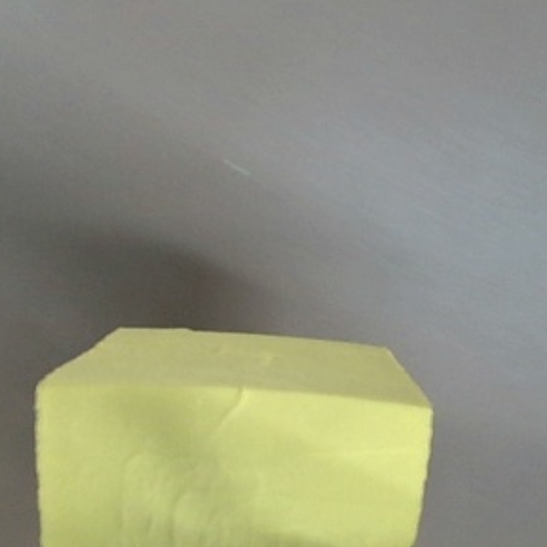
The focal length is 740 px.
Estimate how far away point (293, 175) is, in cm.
27.1
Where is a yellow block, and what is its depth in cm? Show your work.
Pixel: (230, 479)
Endpoints: (42, 525), (416, 525)
Span in pixels = 416 - 42 = 374 px
Actual span ≈ 5.9 cm
Distance from the camera = focal length · actual span / span in pixels = 740 · 5.9 / 374 = 11.7 cm
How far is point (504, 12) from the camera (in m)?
0.264
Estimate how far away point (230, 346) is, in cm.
15.5
